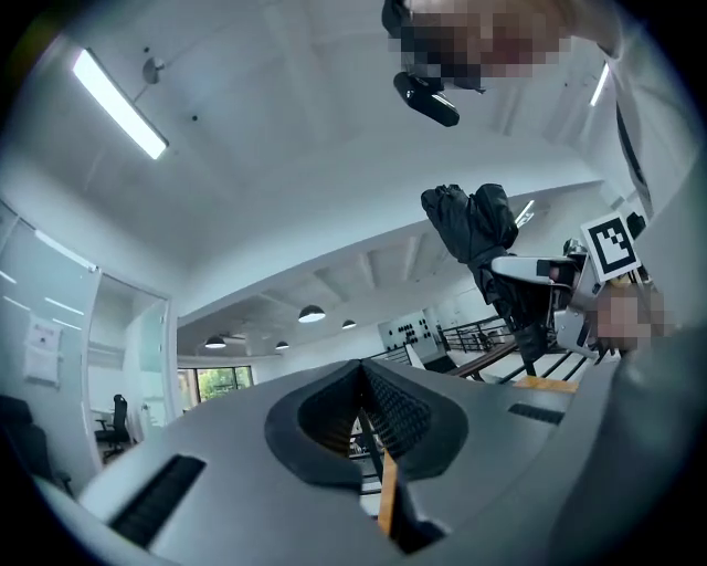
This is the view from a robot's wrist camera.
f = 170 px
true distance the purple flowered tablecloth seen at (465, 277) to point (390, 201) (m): No purple flowered tablecloth visible.
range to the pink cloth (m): Not visible.
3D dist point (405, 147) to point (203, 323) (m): 6.03
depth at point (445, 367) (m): 5.46
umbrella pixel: (475, 226)
